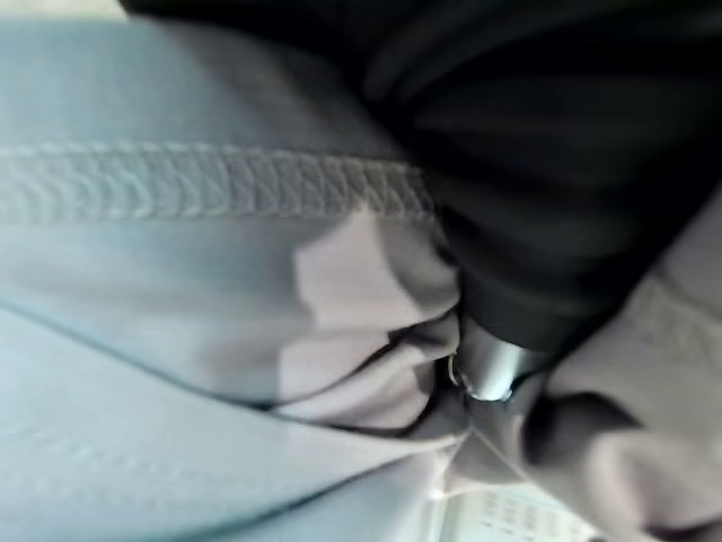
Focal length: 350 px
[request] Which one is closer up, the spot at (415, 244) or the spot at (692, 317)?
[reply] the spot at (692, 317)
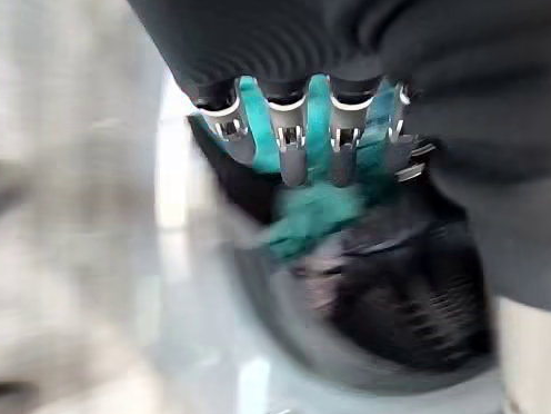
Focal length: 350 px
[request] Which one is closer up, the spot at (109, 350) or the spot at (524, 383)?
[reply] the spot at (524, 383)
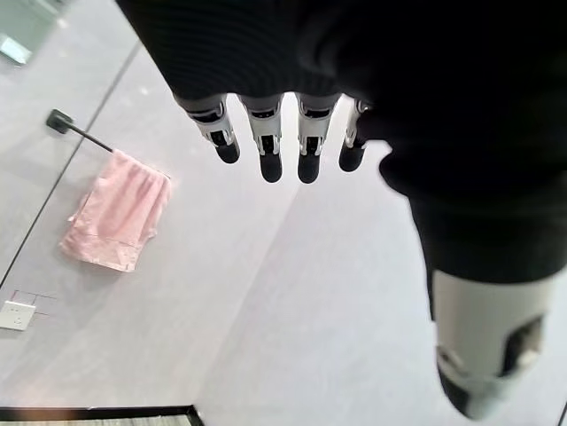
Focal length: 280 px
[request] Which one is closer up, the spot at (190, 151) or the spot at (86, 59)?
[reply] the spot at (86, 59)
